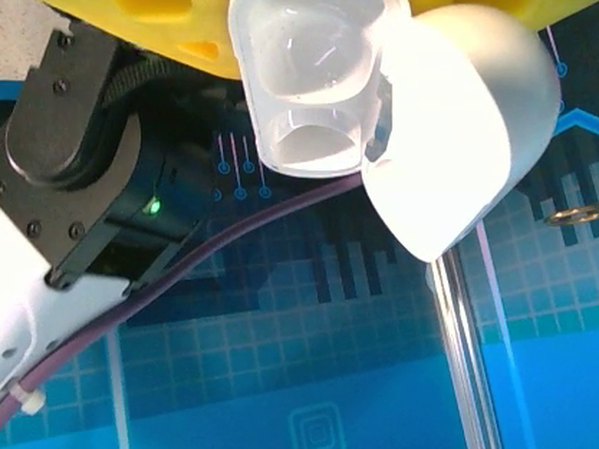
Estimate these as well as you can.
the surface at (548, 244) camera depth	71.2 cm
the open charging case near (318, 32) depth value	6.8 cm
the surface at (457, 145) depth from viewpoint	6.6 cm
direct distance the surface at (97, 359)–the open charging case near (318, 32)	67.8 cm
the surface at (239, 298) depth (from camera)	75.7 cm
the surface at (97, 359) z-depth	67.3 cm
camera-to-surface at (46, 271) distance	20.3 cm
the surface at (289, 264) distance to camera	79.8 cm
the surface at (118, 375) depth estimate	67.6 cm
